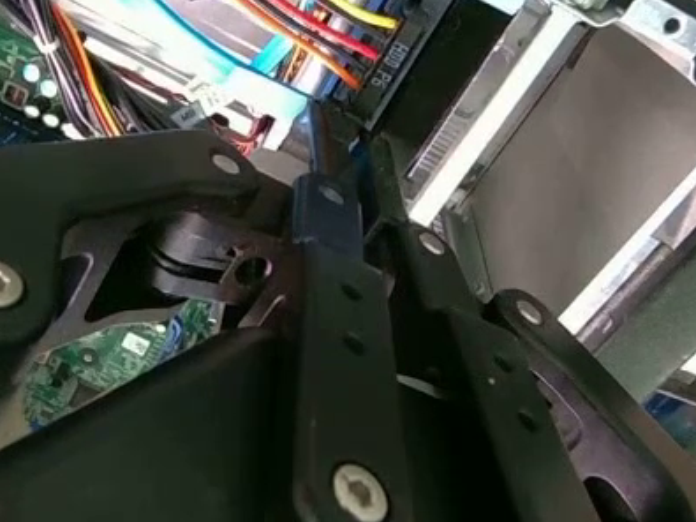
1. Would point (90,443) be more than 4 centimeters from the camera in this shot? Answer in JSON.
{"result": true}
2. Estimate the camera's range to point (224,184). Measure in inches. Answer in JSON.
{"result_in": 4.2}
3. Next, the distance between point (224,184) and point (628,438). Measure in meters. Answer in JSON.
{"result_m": 0.069}
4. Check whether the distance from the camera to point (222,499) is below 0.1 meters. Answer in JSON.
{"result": true}
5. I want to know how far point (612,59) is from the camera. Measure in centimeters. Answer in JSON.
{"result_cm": 24.7}
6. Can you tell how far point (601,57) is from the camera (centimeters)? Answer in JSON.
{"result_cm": 25.6}
